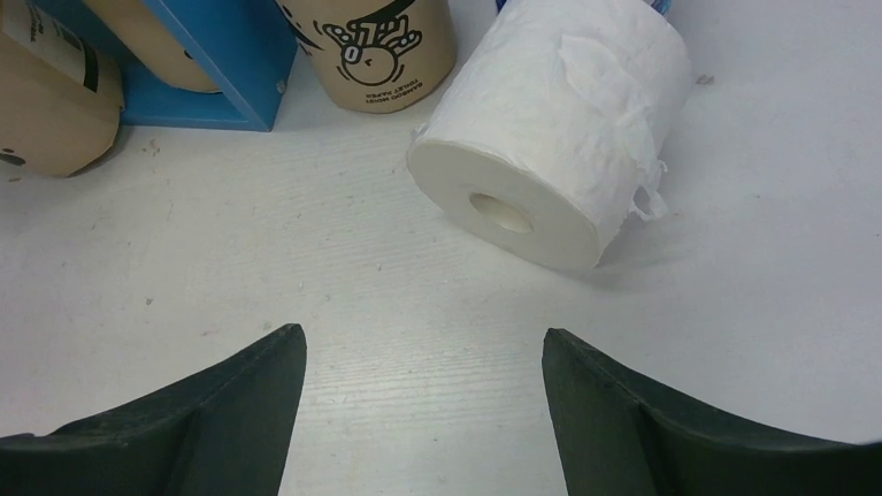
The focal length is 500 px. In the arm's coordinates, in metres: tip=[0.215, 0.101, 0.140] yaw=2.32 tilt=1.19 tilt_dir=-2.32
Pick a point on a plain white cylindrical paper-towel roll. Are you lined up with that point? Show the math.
Plain white cylindrical paper-towel roll: pixel (538, 143)
Spot straight below the gripper: (472, 383)
Offset right in the image ≈ 0.040 m
Offset up in the image ≈ 0.086 m
Image right, in the arm's axes = (cos(yaw), sin(yaw)) = (cos(2.32), sin(2.32)) = (-0.681, 0.732)
Image up, in the arm's axes = (-sin(yaw), cos(yaw)) = (-0.732, -0.681)
Move = offset right × image right + offset up × image up = 0.040 × (-0.681, 0.732) + 0.086 × (-0.732, -0.681) = (-0.090, -0.029) m
New position = tip + move = (0.215, 0.101) + (-0.090, -0.029) = (0.125, 0.072) m
Length of the move = √((-0.090)² + (-0.029)²) = 0.095 m
Lined up (within 0.02 m)? 0.095 ≥ 0.02, so no
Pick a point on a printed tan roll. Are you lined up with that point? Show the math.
Printed tan roll: pixel (153, 40)
Spot straight below the gripper: (472, 383)
Offset right in the image ≈ -0.202 m
Offset up in the image ≈ 0.221 m
Image right, in the arm's axes = (cos(yaw), sin(yaw)) = (cos(2.32), sin(2.32)) = (-0.681, 0.732)
Image up, in the arm's axes = (-sin(yaw), cos(yaw)) = (-0.732, -0.681)
Move = offset right × image right + offset up × image up = -0.202 × (-0.681, 0.732) + 0.221 × (-0.732, -0.681) = (-0.024, -0.298) m
New position = tip + move = (0.215, 0.101) + (-0.024, -0.298) = (0.191, -0.197) m
Length of the move = √((-0.024)² + (-0.298)²) = 0.299 m
Lined up (within 0.02 m)? 0.299 ≥ 0.02, so no
